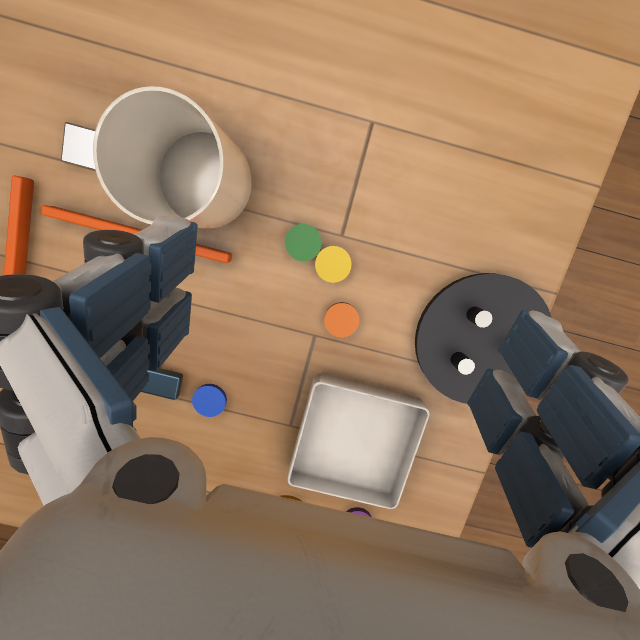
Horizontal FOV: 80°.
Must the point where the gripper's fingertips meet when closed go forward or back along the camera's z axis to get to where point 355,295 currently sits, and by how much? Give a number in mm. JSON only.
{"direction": "forward", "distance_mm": 328}

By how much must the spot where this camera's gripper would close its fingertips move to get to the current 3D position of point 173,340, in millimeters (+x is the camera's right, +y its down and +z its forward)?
(-64, 7, -7)

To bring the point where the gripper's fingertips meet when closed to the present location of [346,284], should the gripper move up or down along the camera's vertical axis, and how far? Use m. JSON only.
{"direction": "up", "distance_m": 0.044}

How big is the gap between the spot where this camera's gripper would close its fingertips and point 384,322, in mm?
342

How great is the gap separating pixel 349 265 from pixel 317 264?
0.039m

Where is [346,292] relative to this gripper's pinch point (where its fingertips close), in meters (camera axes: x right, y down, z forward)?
(0.023, -0.035, 0.327)

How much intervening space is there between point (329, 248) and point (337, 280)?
40 millimetres

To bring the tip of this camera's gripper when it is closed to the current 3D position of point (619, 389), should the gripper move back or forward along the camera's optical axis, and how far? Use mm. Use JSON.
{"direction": "back", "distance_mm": 41}

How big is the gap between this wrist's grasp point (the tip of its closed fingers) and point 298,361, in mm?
353

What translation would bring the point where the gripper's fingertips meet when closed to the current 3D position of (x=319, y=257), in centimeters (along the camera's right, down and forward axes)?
(-1.1, -7.6, 31.0)

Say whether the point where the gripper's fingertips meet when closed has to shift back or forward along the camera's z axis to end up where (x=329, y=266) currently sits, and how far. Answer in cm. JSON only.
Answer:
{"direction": "forward", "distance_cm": 31.2}

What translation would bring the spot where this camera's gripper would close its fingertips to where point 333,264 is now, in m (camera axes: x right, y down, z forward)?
(0.006, -0.067, 0.311)

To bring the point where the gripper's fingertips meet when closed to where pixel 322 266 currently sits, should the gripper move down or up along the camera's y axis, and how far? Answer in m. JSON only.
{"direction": "up", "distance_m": 0.065}

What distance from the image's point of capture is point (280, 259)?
46.7cm

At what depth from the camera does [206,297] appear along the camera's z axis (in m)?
0.478

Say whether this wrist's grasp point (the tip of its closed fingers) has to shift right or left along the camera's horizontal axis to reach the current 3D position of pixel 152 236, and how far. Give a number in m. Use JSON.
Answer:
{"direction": "left", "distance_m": 0.060}

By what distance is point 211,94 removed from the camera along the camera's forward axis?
42.8cm

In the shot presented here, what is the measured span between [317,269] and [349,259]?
0.040 meters

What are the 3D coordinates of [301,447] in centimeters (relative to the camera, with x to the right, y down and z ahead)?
(-2.5, 17.4, 51.9)

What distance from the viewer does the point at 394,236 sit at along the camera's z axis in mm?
460
